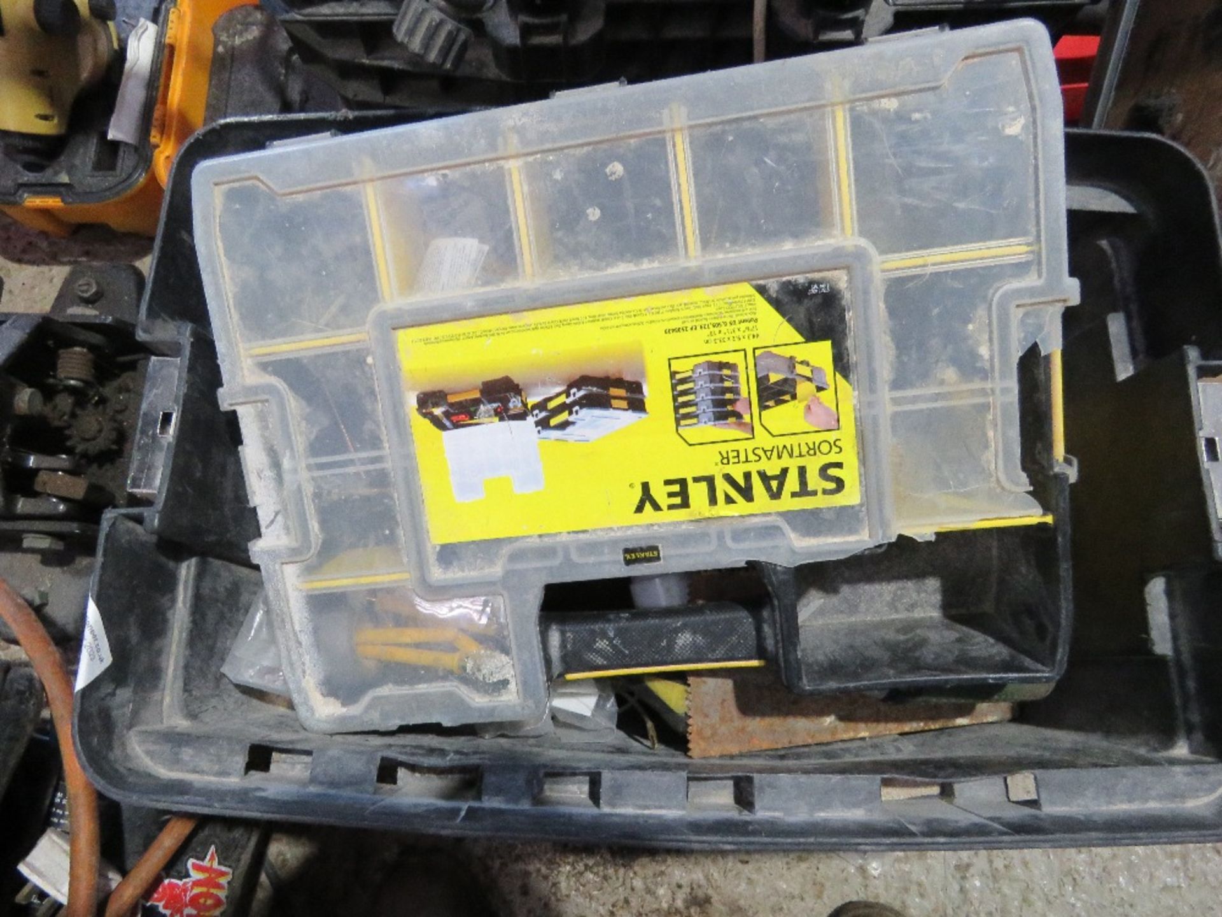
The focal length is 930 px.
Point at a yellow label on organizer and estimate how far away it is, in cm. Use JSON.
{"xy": [634, 410], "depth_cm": 46.4}
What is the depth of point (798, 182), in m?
0.454
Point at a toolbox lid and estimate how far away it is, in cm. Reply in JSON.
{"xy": [627, 345], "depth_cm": 46.3}
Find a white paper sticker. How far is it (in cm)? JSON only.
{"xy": [93, 647], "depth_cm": 46.8}
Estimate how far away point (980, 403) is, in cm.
45.8
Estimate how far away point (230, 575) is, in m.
0.553
